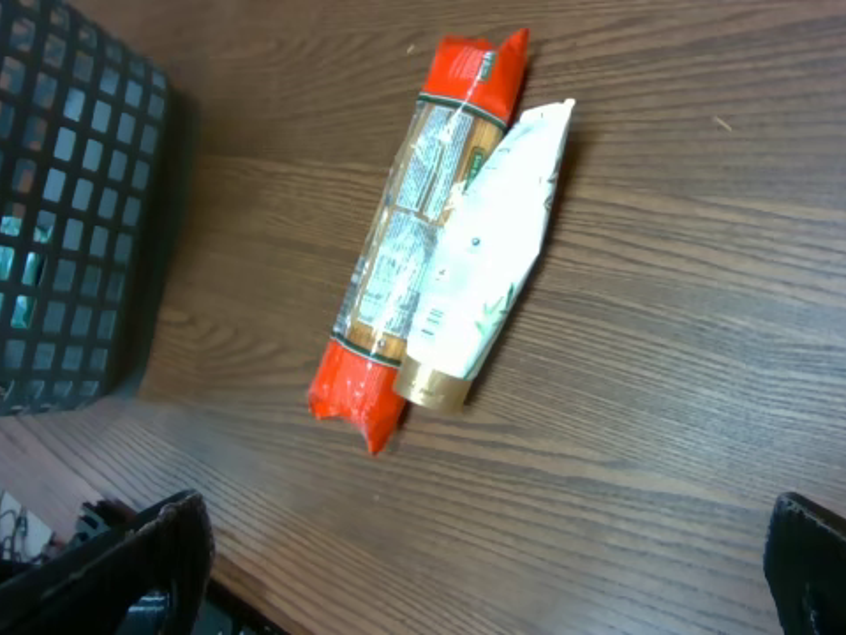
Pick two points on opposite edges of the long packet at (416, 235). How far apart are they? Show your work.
Physical size ≈ 27.7 cm
Opposite edges: (348, 421), (488, 42)
Apparent size = √((488 − 348)² + (421 − 42)²) = 404 px
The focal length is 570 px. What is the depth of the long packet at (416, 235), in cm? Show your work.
Depth = focal length × physical size ÷ apparent size = 570 × 27.7 ÷ 404 = 39.1 cm
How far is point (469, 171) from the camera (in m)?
0.391
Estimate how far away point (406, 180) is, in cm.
39.7
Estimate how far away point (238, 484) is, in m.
0.487
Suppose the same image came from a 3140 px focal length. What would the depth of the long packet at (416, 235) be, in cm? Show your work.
Depth = focal length × physical size ÷ apparent size = 3140 × 27.7 ÷ 404 = 215.3 cm
